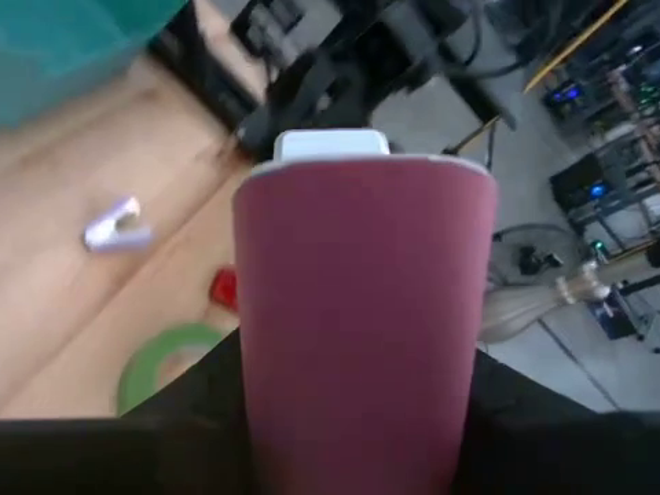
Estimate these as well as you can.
**Question:** the depth at point (102, 325), in m? Round it. Reply in plain English.
**Answer:** 0.35 m.

**Question:** Tell me: point (109, 55) or point (171, 117), which is nearer the camera? Reply in plain English.
**Answer:** The closer one is point (109, 55).

**Question:** i need the depth for point (84, 176)
Answer in m. Round it. Reply in plain English.
**Answer:** Looks like 0.39 m.

**Question:** How do point (479, 377) and point (61, 392) compare, which is closer to the camera? Reply in plain English.
**Answer:** Point (479, 377) is the nearer one.

